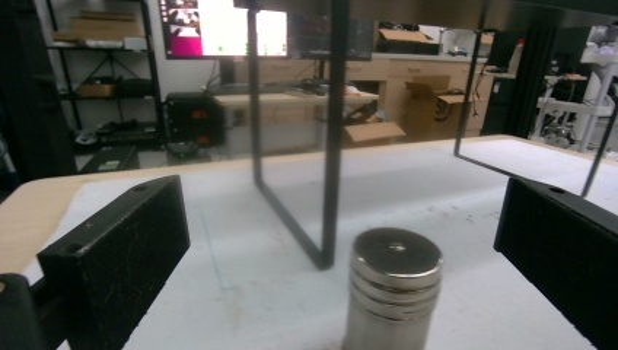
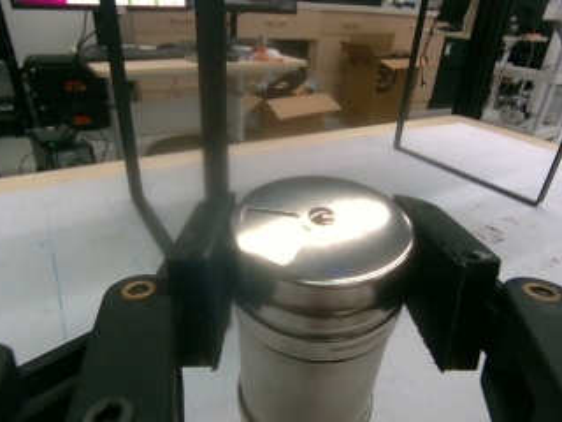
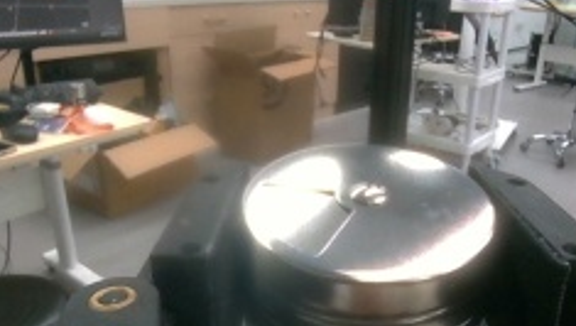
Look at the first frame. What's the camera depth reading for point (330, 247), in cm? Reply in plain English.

The distance from the camera to point (330, 247) comes out to 24.3 centimeters.

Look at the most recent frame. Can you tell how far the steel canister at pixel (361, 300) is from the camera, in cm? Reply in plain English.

The range from the camera to the steel canister at pixel (361, 300) is 6.2 centimeters.

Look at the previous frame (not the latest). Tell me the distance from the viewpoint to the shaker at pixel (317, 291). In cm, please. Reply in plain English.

Looking through the camera, the shaker at pixel (317, 291) is about 6.2 centimeters away.

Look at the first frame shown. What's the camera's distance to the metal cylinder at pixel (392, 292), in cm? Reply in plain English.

In camera coordinates, the metal cylinder at pixel (392, 292) has a depth of 12.9 centimeters.

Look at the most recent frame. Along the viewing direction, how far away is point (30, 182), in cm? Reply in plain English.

Seen from the camera, point (30, 182) lies at a depth of 165.5 centimeters.

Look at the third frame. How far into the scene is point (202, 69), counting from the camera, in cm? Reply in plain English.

The camera sees point (202, 69) at a depth of 280.8 centimeters.

